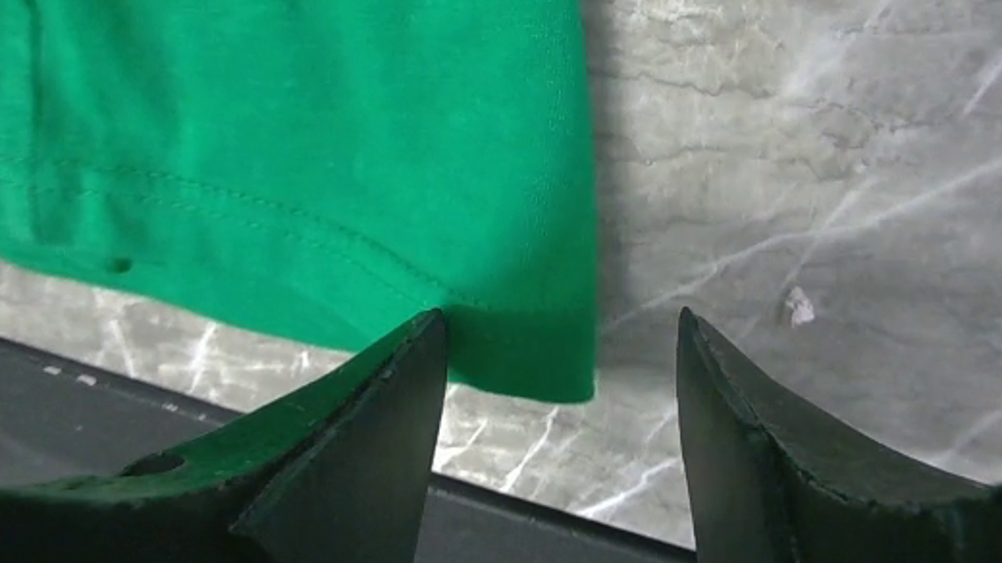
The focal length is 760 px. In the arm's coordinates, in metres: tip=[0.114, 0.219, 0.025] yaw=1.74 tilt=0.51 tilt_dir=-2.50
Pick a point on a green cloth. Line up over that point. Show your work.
Green cloth: at (272, 70)
Spot straight below the gripper: (570, 312)
Offset right in the picture ≈ -0.061 m
Offset up in the picture ≈ 0.047 m
Picture right, in the arm's axes = (cos(yaw), sin(yaw)) = (cos(1.74), sin(1.74)) = (-0.168, 0.986)
Picture up, in the arm's axes = (-sin(yaw), cos(yaw)) = (-0.986, -0.168)
Move = offset right · picture right + offset up · picture up = -0.061 · (-0.168, 0.986) + 0.047 · (-0.986, -0.168) = (-0.036, -0.068) m
Target = tip + move = (0.114, 0.219) + (-0.036, -0.068) = (0.078, 0.151) m
Length of the move = √((-0.036)² + (-0.068)²) = 0.077 m
Lined up already (within 0.02 m)? 0.077 ≥ 0.02, so no
